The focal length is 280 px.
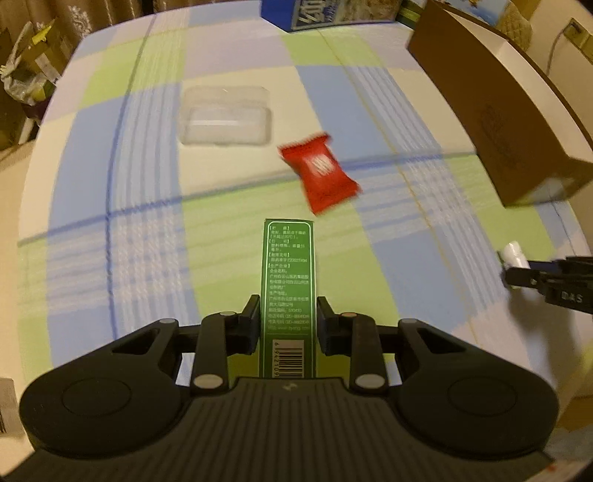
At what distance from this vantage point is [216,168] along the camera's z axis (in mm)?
239

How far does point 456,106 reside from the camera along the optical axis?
320mm

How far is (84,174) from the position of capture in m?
0.219

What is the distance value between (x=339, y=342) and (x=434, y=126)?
32.5 cm

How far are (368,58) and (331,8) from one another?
116mm

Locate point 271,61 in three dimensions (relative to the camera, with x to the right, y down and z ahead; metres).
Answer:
(-0.025, -0.231, 0.314)

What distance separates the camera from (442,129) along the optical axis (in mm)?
307

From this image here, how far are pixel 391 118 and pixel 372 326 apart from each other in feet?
0.932

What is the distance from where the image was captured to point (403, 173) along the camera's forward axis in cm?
26.5

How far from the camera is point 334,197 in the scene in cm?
23.5

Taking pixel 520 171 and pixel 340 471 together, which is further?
pixel 520 171

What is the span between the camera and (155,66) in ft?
0.957

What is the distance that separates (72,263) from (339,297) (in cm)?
23.0

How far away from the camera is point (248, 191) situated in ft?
0.768

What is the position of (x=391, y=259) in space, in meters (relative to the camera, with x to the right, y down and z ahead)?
(0.086, 0.020, 0.225)

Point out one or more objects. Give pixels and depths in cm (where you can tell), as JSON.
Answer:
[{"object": "clear plastic case", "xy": [224, 115]}, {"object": "narrow green box", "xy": [289, 285], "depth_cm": 13.5}, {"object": "red packet", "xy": [320, 172], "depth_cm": 22.8}]

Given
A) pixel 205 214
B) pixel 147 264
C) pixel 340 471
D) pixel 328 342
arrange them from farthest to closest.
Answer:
1. pixel 205 214
2. pixel 147 264
3. pixel 328 342
4. pixel 340 471

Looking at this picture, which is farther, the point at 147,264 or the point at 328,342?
the point at 147,264
